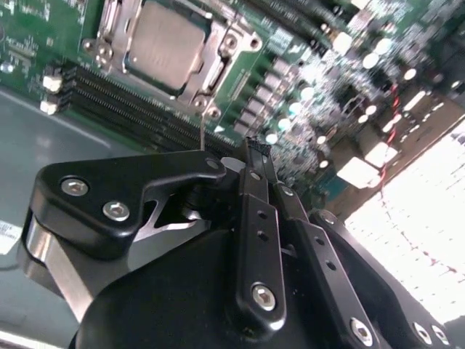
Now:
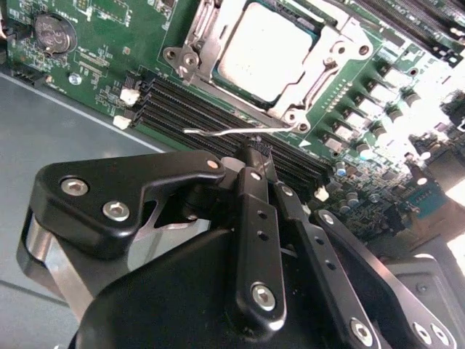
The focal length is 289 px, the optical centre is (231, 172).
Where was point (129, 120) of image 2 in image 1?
[55, 105]
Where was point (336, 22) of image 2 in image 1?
[225, 18]
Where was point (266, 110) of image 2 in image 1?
[176, 97]
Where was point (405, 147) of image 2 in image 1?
[307, 133]
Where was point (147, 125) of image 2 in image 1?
[75, 111]
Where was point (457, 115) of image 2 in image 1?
[343, 103]
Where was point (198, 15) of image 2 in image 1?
[105, 10]
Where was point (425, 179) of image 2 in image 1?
[326, 163]
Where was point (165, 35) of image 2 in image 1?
[81, 28]
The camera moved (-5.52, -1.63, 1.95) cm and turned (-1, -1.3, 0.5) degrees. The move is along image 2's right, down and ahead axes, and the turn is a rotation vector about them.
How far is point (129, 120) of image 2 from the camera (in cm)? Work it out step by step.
Match in image 1: (55, 105)
Lens distortion: small
With the camera's turn undone = (55, 105) rotated by (1, 1.3, -0.5) degrees = (63, 102)
Parallax in x = 63 - 129 = -66 px
Pixels from centre = 63 - 231 = -168 px
Depth = (focal length * move right - pixels from centre * move ahead) / parallax = (289 * (-5.52) - (-168) * 1.95) / (-66) = (-1595.28 - (-327.6)) / (-66) = -1267.68 / (-66) = 19.2 cm
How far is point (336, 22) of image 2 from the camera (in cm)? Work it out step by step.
Match in image 1: (225, 18)
Lens distortion: small
With the camera's turn undone = (225, 18) rotated by (1, 1.3, -0.5) degrees = (230, 12)
Parallax in x = 230 - 336 = -106 px
Pixels from centre = 230 - 231 = -1 px
Depth = (focal length * move right - pixels from centre * move ahead) / parallax = (289 * (-5.52) - (-1) * 1.95) / (-106) = (-1595.28 - (-1.95)) / (-106) = -1593.33 / (-106) = 15.0 cm
